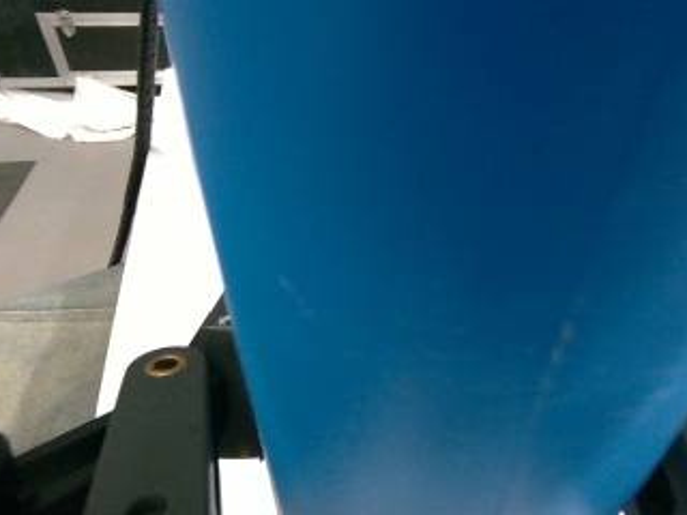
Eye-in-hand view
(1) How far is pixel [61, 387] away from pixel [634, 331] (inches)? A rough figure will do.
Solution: 15 inches
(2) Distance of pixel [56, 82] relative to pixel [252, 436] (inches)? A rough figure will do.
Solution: 79 inches
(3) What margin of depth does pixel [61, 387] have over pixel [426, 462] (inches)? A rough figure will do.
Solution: 11 inches
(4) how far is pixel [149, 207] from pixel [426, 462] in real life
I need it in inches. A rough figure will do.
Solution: 11 inches
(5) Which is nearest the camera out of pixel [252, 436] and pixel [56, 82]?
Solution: Pixel [252, 436]
